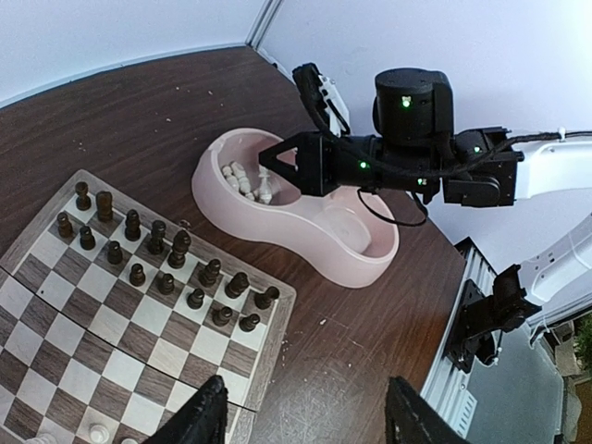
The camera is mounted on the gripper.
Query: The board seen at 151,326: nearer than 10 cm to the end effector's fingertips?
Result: No.
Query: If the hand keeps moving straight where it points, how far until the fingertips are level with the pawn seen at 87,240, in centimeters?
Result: About 15.1 cm.
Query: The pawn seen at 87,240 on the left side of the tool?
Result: Yes.
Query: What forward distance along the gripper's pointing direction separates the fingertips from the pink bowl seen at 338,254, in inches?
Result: About 10.9 in.
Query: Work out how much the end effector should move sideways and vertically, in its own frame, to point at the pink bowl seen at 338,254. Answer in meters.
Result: Right: 0.037 m, down: 0.099 m.
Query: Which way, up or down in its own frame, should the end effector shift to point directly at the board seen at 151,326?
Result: Down.
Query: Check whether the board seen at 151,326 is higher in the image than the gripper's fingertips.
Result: Yes.
